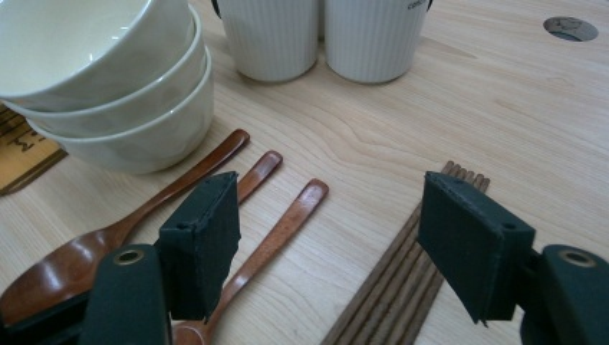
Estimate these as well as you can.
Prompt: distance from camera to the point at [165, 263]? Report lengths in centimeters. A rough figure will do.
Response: Around 7 centimeters

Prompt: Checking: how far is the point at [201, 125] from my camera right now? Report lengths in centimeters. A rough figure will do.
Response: Around 22 centimeters

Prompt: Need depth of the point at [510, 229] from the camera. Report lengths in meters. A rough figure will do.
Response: Around 0.07 meters

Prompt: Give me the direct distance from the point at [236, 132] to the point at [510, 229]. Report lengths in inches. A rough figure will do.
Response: Around 8 inches

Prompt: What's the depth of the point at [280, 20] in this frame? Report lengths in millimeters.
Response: Around 244 millimeters

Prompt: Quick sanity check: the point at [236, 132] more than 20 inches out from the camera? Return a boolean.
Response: False

